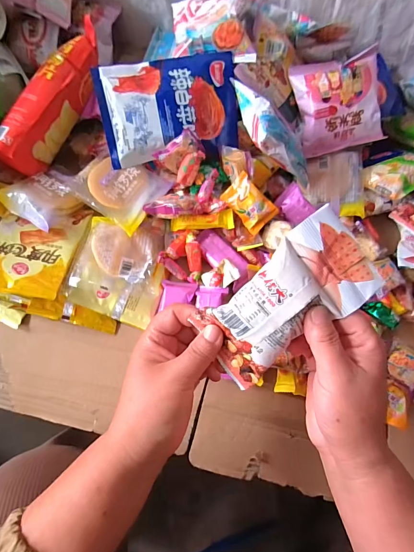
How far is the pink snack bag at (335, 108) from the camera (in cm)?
44.2
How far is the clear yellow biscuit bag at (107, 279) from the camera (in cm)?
41.3
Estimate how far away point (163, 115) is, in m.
0.411
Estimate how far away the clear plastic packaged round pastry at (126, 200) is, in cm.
43.0
